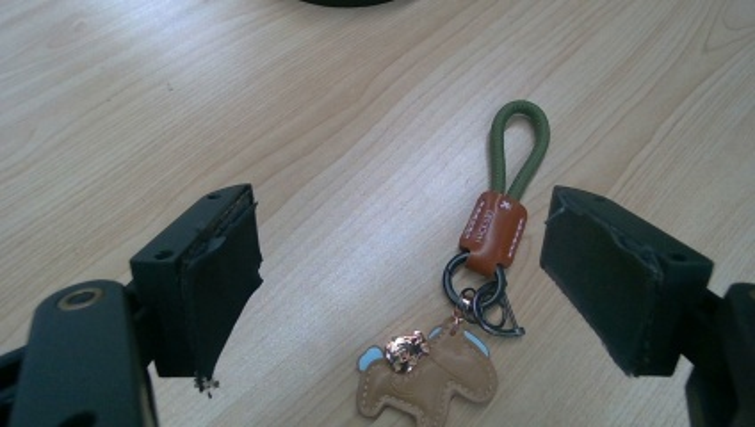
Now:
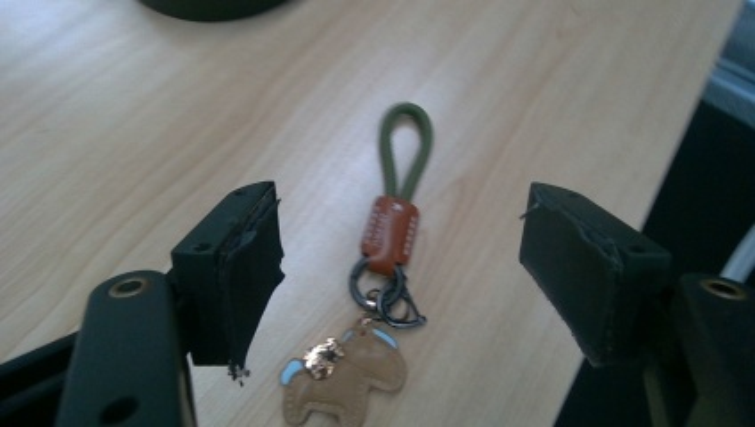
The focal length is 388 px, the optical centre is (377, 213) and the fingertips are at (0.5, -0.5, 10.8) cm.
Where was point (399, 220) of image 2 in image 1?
[506, 219]
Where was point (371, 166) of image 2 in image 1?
[478, 161]
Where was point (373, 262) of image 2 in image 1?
[472, 258]
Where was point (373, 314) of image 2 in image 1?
[466, 314]
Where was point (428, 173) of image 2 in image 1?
[539, 176]
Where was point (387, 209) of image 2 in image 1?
[494, 205]
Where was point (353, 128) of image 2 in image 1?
[463, 121]
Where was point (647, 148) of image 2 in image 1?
out of view
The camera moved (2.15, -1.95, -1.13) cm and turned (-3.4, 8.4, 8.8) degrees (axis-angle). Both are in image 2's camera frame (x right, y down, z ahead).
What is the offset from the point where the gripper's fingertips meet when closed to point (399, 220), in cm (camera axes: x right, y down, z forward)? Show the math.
In image 1: (506, 219)
Lens distortion: small
Corrected for the turn = (506, 219) rotated by (3.4, -8.4, -8.8) degrees = (443, 181)
Disparity in x = 443 - 399 = 44 px
Pixels from centre = 443 - 377 = 66 px
Depth = (focal length * move right - pixels from centre * move ahead) / disparity = (388 * 2.15 - 66 * (-1.13)) / 44 = (834.2 - (-74.58)) / 44 = 908.78 / 44 = 20.7 cm
Right of the camera = (x - centre x) * depth / focal length = (399 - 377) * 20.7 / 388 = 1.2 cm
Down from the camera = (y - centre y) * depth / focal length = (220 - 213) * 20.7 / 388 = 0.4 cm
From the fingertips = (right, down, depth) - fingertips = (1.2, 0.4, 20.7) - (0.5, -0.5, 10.8) = (0.7, 0.9, 9.9) cm
Between the fingers? no
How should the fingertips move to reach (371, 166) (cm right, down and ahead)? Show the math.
In image 1: (478, 161)
Lens distortion: small
Corrected for the turn = (478, 161) rotated by (3.4, -8.4, -8.8) degrees = (409, 129)
Disparity in x = 409 - 371 = 38 px
Pixels from centre = 409 - 377 = 32 px
Depth = (focal length * move right - pixels from centre * move ahead) / disparity = (388 * 2.15 - 32 * (-1.13)) / 38 = (834.2 - (-36.16)) / 38 = 870.36 / 38 = 22.9 cm
Right of the camera = (x - centre x) * depth / focal length = (371 - 377) * 22.9 / 388 = -0.4 cm
Down from the camera = (y - centre y) * depth / focal length = (166 - 213) * 22.9 / 388 = -2.8 cm
From the fingertips = (right, down, depth) - fingertips = (-0.4, -2.8, 22.9) - (0.5, -0.5, 10.8) = (-0.9, -2.3, 12.1) cm
Between the fingers? no
